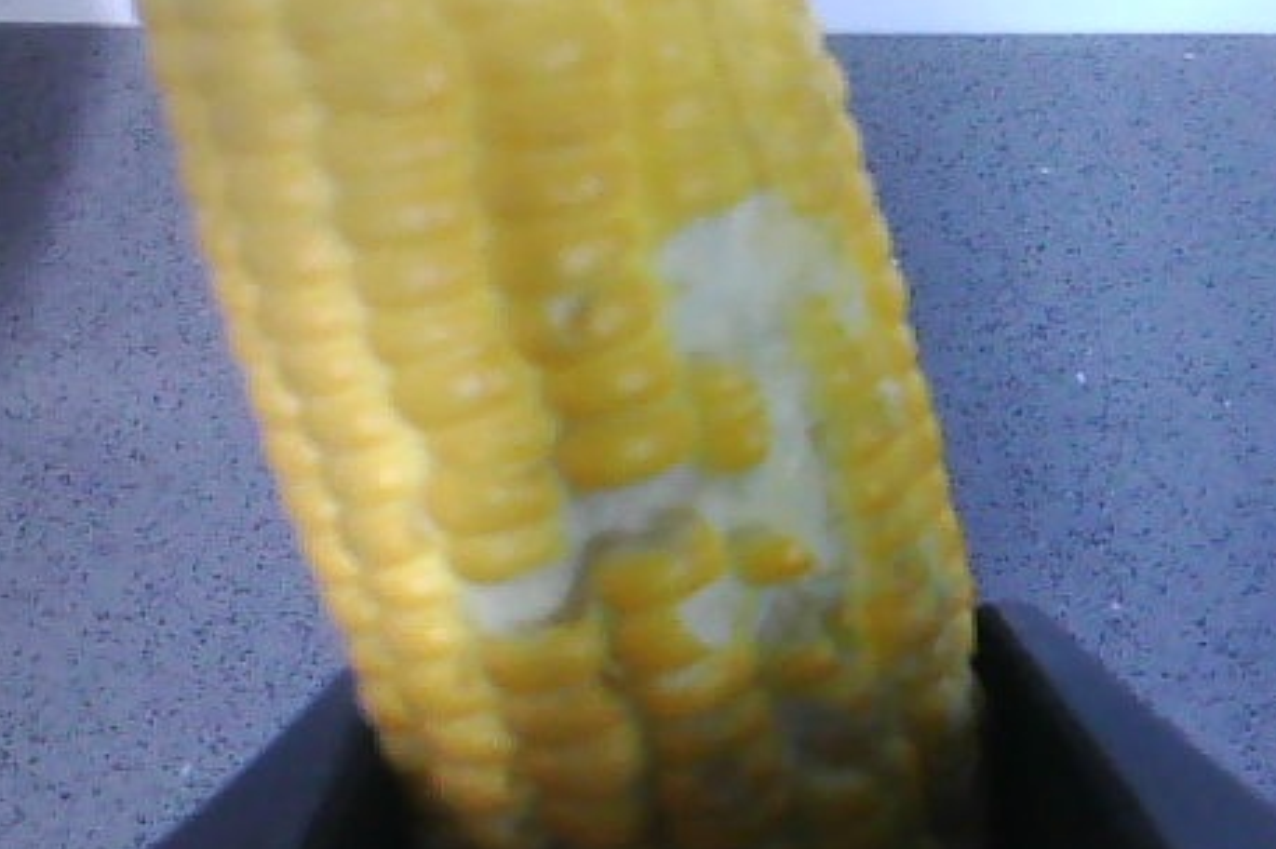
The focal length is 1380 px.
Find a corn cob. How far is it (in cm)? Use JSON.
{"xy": [548, 249], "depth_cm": 8.1}
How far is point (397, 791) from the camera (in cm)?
9.8
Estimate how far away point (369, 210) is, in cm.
8.0
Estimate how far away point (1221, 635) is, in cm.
43.3
